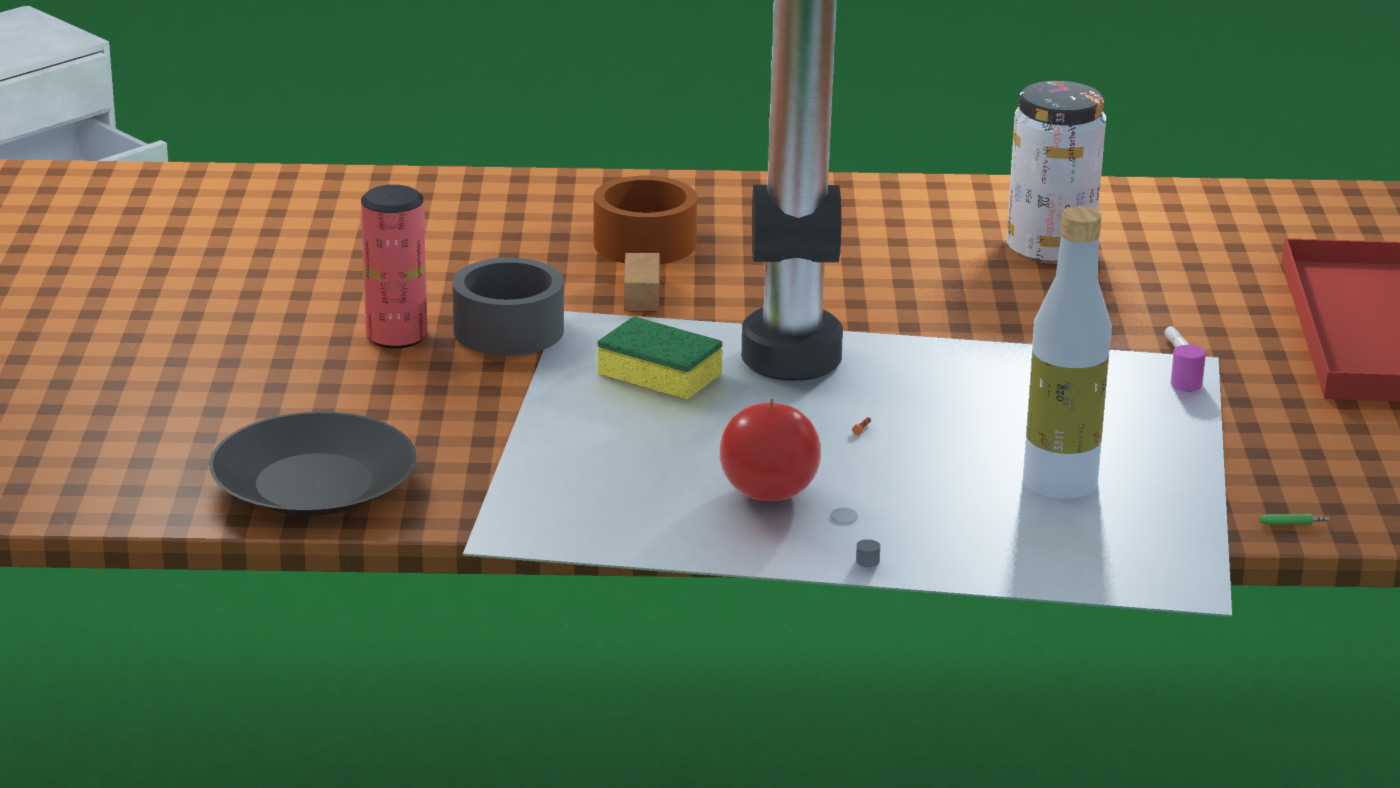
<question>distance camera the surface at column 949, row 732
Answer in feet.</question>
<answer>The camera is 10.6 ft from the surface at column 949, row 732.</answer>
<question>Camera-to-cylinder at column 1188, row 367 range, in feet?</question>
<answer>Looks like 8.3 ft.</answer>
<question>how far away is the cylinder at column 1188, row 367 from the box at column 641, row 282
Answer in feet.</question>
<answer>Somewhere around 1.6 ft.</answer>
<question>In this image, which is closer: the surface at column 928, row 127 or the bottle at column 1069, row 368?</question>
<answer>The bottle at column 1069, row 368 is nearer.</answer>
<question>From the camera, how far is the box at column 641, row 282, in feet?</question>
<answer>8.7 ft.</answer>
